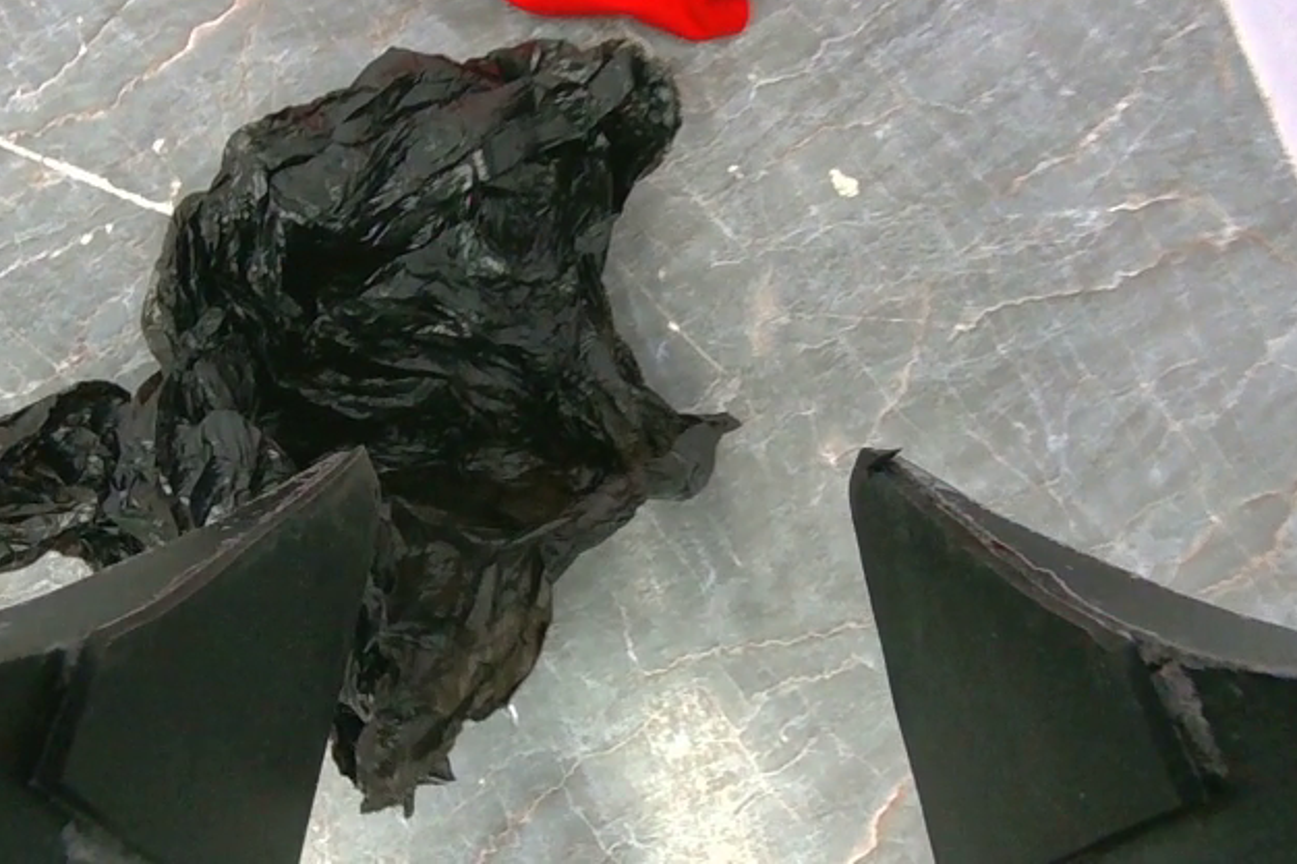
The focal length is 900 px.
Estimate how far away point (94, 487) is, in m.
0.178
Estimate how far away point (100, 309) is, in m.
0.256
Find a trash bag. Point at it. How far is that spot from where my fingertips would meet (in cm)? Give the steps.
Where the fingertips would meet: pixel (611, 470), depth ≈ 15.0 cm
Trash bag: pixel (390, 305), depth ≈ 20.4 cm
Forward = object depth − fingertip depth = 20.4 − 15.0 = 5.4 cm
Right of the fingertips ≈ -5.1 cm
Down from the fingertips ≈ -3.1 cm
Distance = √(forward² + right² + down²) = √(5.4² + (-5.1)² + (-3.1)²) = 8.0 cm
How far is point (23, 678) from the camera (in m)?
0.063
